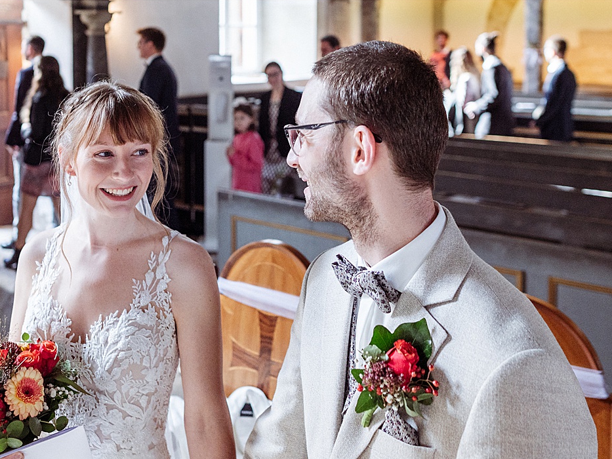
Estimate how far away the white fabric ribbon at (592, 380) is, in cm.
212.7
